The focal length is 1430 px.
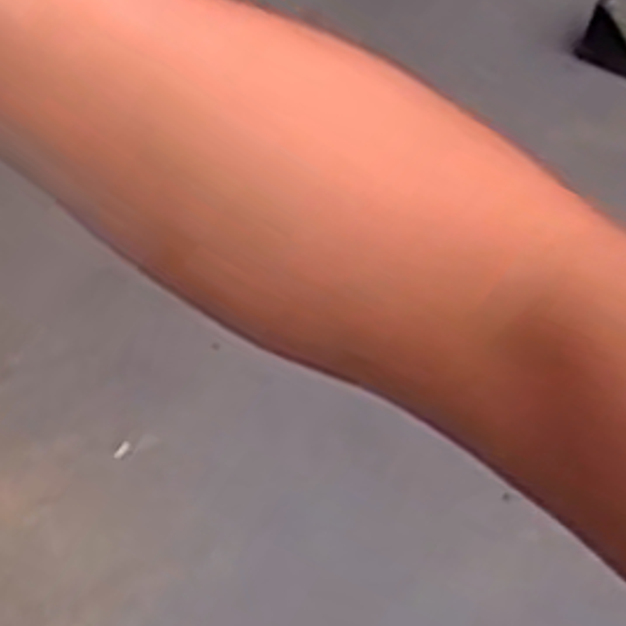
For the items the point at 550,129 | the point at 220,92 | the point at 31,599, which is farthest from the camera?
the point at 550,129

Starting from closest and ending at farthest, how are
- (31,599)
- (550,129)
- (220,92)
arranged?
(220,92) < (31,599) < (550,129)

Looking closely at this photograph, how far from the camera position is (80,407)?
49.24 inches

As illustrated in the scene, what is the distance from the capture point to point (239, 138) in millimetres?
379

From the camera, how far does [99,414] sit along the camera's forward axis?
1.257 m

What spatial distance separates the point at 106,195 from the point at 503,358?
0.116m

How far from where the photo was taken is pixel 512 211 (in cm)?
38.3

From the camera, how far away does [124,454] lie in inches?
49.33

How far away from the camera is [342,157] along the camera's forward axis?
38.2 centimetres

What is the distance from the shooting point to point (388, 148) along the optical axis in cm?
38.4

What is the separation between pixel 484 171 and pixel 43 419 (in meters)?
0.911

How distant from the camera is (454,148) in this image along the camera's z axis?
389 millimetres

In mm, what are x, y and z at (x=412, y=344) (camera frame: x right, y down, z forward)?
(27, 9, 392)

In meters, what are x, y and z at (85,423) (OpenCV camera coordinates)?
(-0.200, 0.097, 1.253)

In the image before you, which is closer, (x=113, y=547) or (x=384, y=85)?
(x=384, y=85)

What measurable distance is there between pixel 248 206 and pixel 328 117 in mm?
32

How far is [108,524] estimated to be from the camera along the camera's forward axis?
47.11 inches

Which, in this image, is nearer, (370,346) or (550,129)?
(370,346)

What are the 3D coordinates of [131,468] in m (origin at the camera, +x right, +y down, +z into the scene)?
(-0.158, 0.135, 1.242)

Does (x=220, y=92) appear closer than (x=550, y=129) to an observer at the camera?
Yes

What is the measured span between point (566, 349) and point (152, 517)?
857 millimetres

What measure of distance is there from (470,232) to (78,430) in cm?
91.3
